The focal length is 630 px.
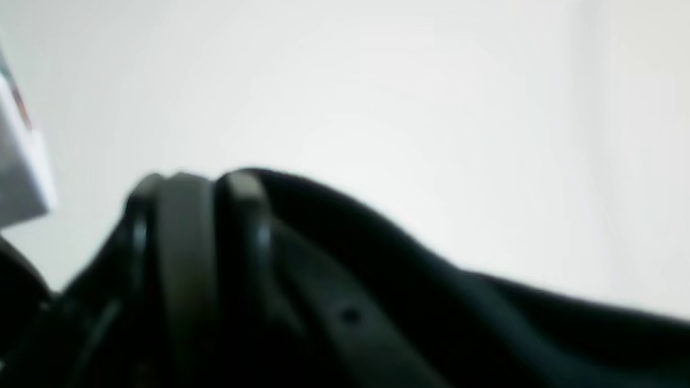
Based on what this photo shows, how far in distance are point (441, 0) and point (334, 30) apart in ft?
0.271

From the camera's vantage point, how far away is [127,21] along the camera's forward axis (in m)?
0.345

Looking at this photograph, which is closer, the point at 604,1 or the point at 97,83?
the point at 97,83

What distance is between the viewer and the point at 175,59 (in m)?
0.333

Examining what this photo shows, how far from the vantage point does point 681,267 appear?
0.332 meters

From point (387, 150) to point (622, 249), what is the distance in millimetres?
119

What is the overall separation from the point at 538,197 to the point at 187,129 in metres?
0.176

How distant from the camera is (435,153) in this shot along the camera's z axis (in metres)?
0.338

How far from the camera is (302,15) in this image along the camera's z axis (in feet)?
1.257

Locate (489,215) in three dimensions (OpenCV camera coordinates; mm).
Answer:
(66, 11, 320)

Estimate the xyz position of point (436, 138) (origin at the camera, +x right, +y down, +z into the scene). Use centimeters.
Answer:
(4.4, -2.7, 34.5)

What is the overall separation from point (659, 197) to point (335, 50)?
18.4 cm

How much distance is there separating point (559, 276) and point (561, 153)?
80 millimetres

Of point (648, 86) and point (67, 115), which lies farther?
point (648, 86)

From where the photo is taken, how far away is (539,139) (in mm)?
364

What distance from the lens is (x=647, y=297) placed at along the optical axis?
31.4 cm

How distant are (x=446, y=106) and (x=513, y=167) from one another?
0.049 metres

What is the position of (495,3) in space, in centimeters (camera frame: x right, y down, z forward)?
(8.9, -11.7, 43.8)

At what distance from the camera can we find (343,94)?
1.142 feet

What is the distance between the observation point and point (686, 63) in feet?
1.466
